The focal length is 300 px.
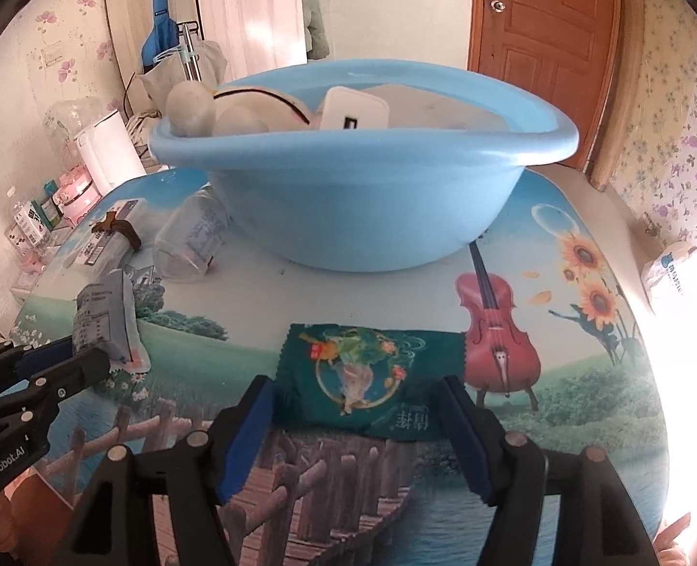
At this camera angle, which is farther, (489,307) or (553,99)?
(553,99)

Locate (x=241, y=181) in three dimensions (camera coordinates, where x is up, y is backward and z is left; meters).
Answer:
(0.041, -0.108, 0.042)

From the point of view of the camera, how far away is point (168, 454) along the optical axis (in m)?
0.064

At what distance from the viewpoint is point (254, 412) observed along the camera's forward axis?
88 millimetres

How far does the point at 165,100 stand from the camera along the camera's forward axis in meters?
0.641

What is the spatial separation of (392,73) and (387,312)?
23.4 centimetres

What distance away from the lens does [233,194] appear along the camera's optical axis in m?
0.125

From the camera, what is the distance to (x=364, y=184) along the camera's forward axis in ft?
0.328

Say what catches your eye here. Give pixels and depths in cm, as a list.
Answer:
- green packet (365, 377): 12.7 cm

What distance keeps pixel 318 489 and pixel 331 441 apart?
0.021 m

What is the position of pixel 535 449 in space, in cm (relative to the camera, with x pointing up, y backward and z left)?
(-4.6, -6.1, -5.2)

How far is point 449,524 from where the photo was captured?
8.2cm

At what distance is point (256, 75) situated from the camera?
8.26 inches

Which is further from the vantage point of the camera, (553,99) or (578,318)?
(553,99)

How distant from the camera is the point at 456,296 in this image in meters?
0.156

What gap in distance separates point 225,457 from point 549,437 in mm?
132

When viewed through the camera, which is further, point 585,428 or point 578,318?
point 578,318

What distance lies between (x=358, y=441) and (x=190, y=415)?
0.264 feet
